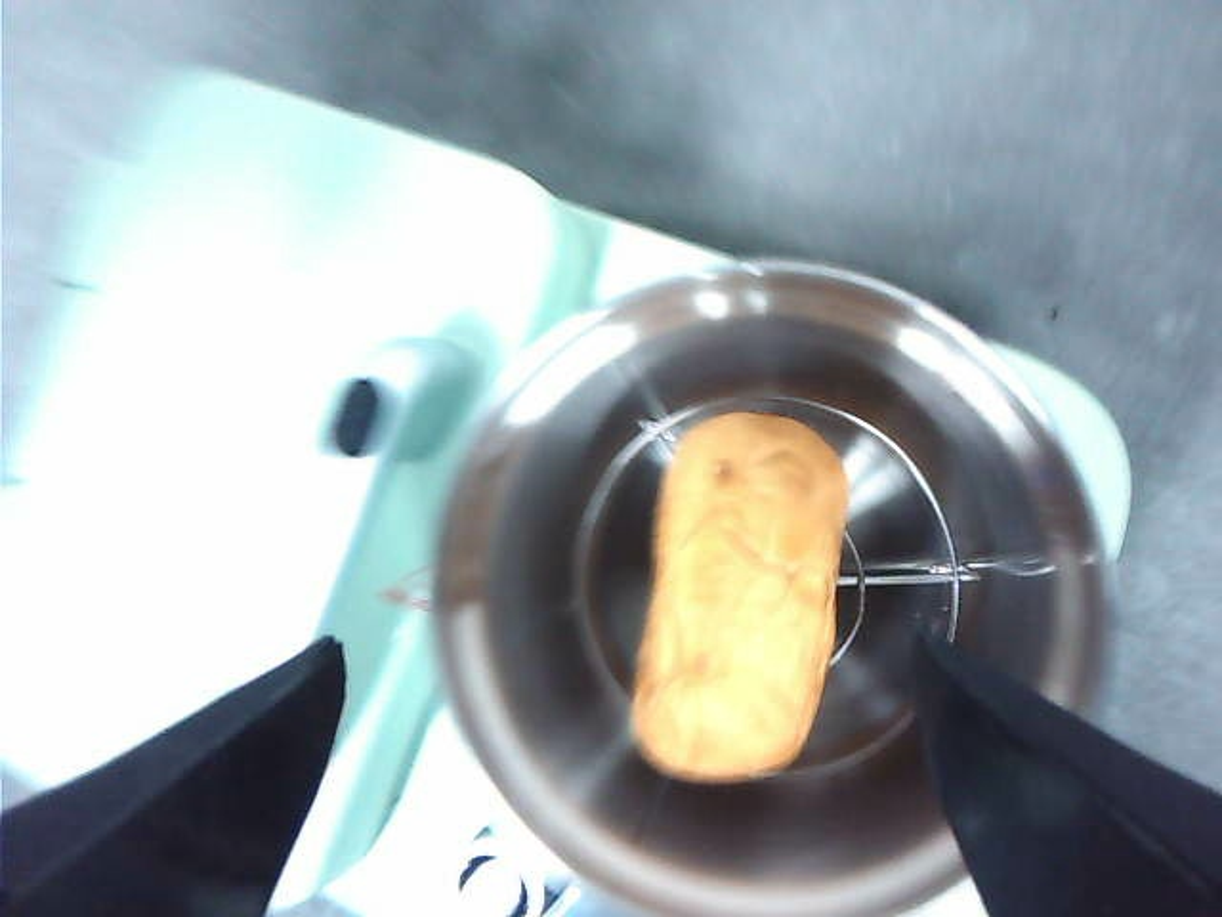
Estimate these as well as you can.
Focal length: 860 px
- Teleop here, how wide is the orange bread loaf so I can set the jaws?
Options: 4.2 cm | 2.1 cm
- 4.2 cm
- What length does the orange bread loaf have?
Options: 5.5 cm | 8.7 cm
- 8.7 cm
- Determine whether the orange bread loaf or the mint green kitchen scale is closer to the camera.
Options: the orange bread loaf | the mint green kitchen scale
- the orange bread loaf
